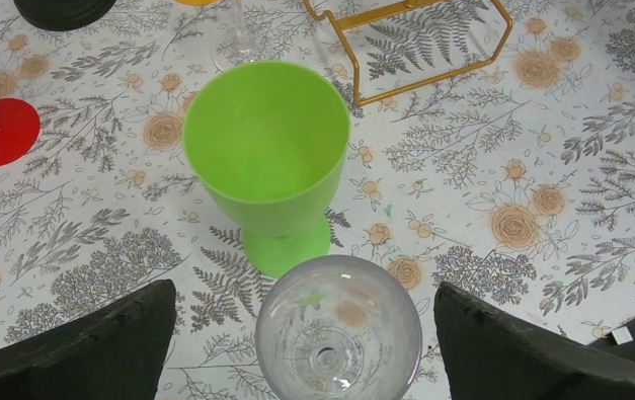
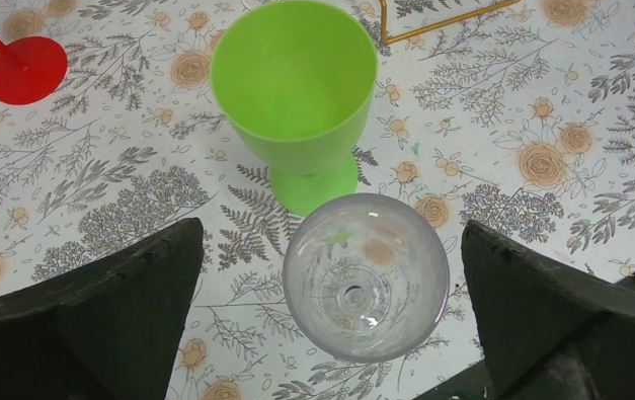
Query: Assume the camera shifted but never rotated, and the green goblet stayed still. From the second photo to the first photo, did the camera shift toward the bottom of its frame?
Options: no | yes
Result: no
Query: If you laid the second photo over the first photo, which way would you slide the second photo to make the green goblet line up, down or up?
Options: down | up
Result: down
